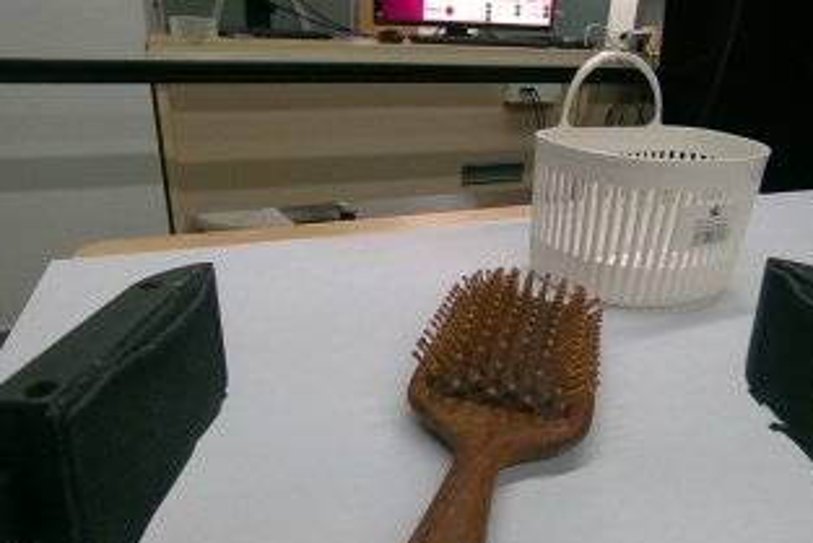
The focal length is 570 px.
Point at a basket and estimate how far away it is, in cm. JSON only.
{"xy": [645, 190], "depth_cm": 33.3}
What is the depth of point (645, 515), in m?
0.209
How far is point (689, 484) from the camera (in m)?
0.225
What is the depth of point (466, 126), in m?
1.620
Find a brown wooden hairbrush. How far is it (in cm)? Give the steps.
Position in the image: (500, 391)
Opposite edges: (417, 412), (588, 423)
Size in the image = sqrt((588 - 417)^2 + (423 - 412)^2) = 171 px
Real size ≈ 7.2 cm
Distance from the camera = focal length * real size / size in the image = 570 * 7.2 / 171 = 24.0 cm
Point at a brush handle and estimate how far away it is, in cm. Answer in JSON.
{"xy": [450, 533], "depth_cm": 18.2}
